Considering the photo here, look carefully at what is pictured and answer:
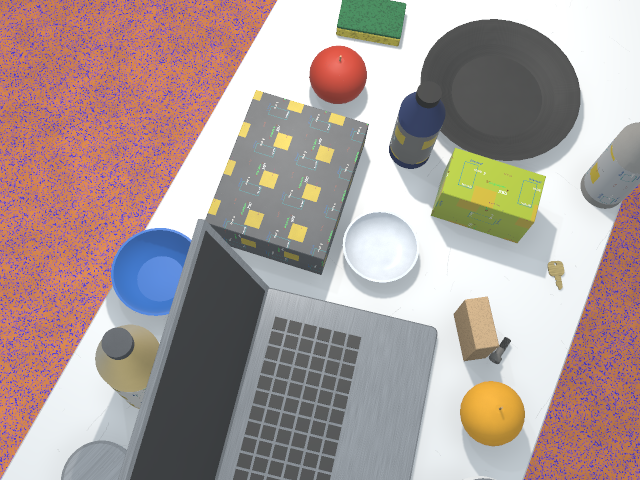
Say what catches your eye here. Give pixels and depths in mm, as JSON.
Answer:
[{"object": "bottle", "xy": [417, 126], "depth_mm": 1021}]

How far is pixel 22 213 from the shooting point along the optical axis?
1802mm

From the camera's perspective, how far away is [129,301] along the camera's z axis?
1.018 m

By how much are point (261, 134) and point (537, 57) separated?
42.7 cm

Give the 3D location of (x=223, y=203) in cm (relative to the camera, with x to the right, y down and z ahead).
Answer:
(-12.1, -4.6, 102.9)

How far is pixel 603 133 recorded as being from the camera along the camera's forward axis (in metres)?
1.162

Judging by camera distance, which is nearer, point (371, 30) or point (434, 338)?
point (434, 338)

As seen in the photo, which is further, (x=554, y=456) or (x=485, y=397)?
(x=554, y=456)

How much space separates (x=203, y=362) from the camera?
2.948 feet

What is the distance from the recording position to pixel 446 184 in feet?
3.395

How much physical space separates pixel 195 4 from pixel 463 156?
1175 millimetres

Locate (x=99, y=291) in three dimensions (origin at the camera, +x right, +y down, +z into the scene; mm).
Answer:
(-470, 110, 1751)

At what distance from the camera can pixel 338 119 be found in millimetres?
1078

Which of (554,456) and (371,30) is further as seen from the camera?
(554,456)

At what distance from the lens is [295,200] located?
1.035 metres

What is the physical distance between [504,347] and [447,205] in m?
0.194

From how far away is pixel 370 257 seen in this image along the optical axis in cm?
107.6

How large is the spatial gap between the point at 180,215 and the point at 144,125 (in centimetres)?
86.4
